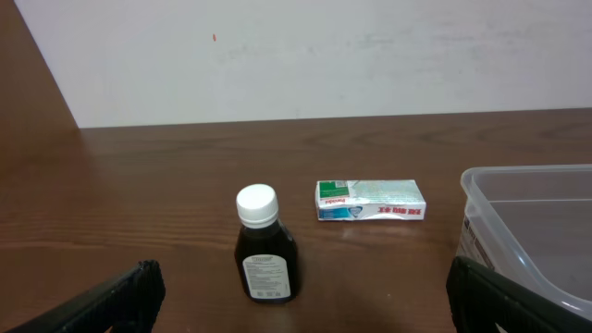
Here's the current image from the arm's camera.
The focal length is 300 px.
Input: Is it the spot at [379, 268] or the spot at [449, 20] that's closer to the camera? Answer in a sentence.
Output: The closer one is the spot at [379, 268].
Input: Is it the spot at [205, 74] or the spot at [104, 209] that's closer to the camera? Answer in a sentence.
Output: The closer one is the spot at [104, 209].
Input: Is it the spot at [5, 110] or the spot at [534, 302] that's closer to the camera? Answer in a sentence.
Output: The closer one is the spot at [534, 302].
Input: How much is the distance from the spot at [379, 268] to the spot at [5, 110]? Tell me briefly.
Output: Approximately 665 mm.
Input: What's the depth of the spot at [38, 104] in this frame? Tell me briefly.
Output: Maybe 572 mm.
